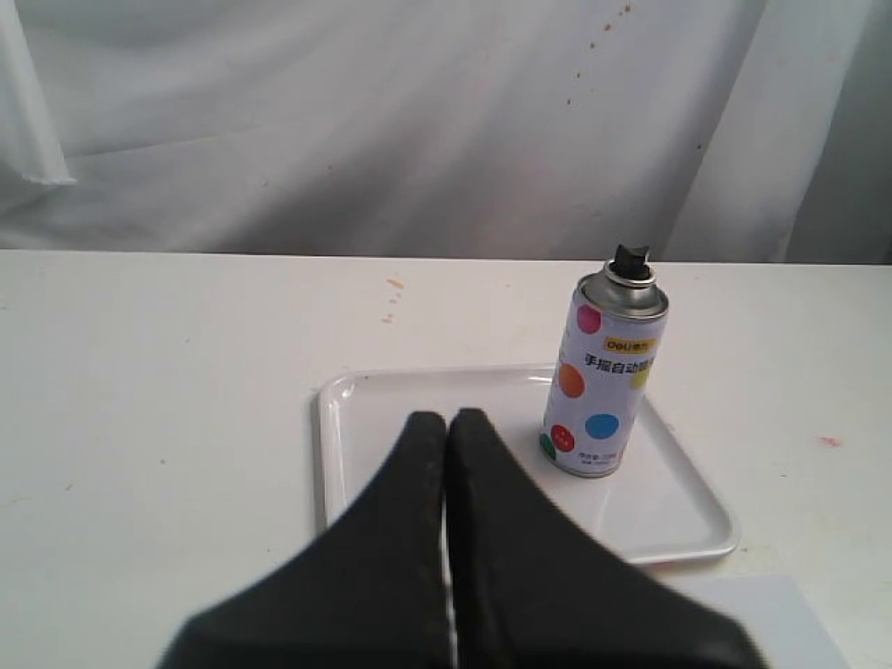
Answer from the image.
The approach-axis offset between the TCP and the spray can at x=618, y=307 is 29.6cm.
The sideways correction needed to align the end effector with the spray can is 10.7cm to the right.
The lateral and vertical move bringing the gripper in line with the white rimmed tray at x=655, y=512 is 14.2cm to the right and 22.3cm down.
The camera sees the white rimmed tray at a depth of 46.5cm.
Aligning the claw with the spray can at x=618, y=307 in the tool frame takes 10.7cm to the right and 7.9cm down.
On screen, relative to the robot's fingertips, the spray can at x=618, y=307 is higher.
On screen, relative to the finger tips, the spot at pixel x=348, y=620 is lower.
